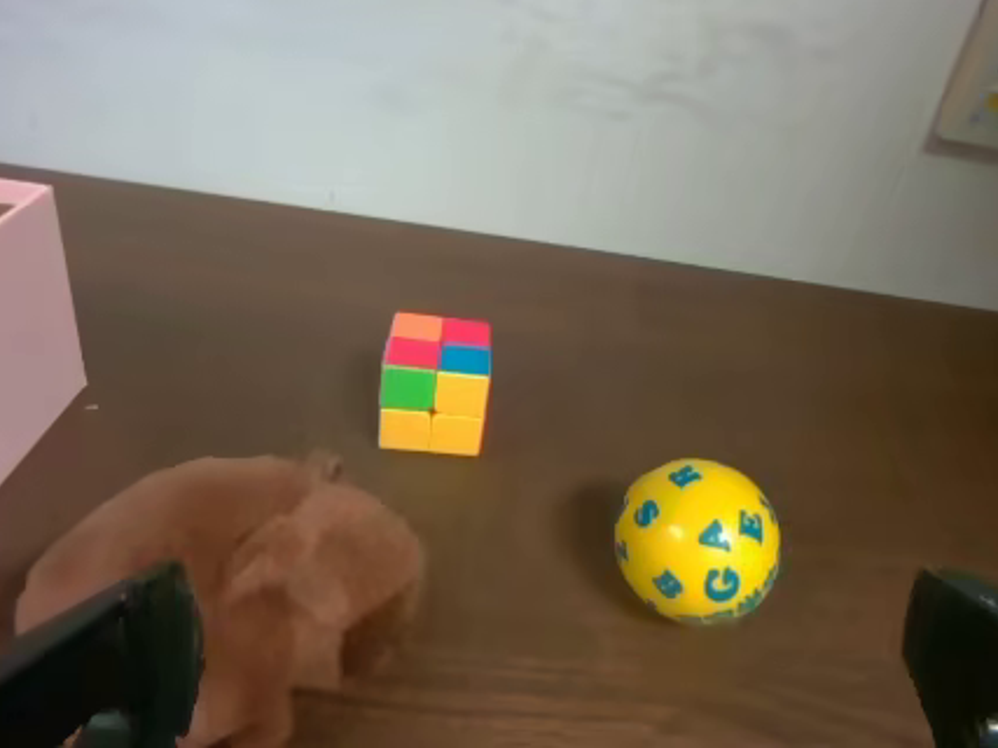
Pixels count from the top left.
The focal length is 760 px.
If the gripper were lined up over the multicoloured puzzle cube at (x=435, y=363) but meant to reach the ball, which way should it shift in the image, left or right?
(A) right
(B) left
A
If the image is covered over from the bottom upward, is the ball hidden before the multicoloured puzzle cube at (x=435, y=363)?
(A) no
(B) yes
B
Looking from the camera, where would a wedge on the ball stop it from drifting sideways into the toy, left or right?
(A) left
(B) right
A
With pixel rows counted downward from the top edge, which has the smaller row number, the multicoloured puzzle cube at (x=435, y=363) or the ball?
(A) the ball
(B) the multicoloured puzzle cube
B
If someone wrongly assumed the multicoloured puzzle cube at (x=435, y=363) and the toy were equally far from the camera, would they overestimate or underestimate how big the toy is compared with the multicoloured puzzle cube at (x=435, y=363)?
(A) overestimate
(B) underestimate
A
